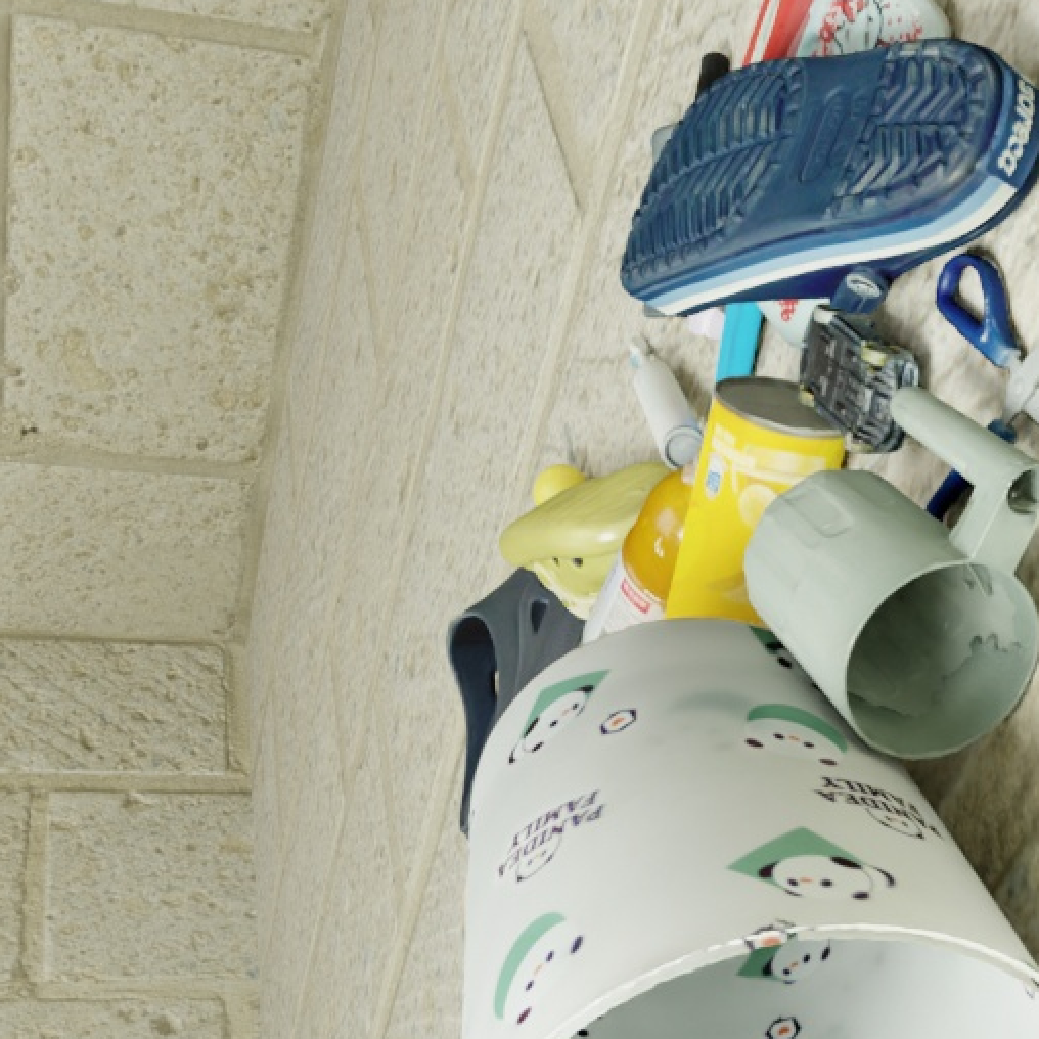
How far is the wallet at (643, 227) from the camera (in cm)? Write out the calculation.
Edges: (655, 128), (664, 315)
True size ≈ 11.5 cm
Apparent size = √((664 - 655)² + (315 - 128)²) = 187 px
Focal length ≈ 1880 px
Distance from the camera = focal length · true size / apparent size = 1880 · 11.5 / 187 = 115.6 cm
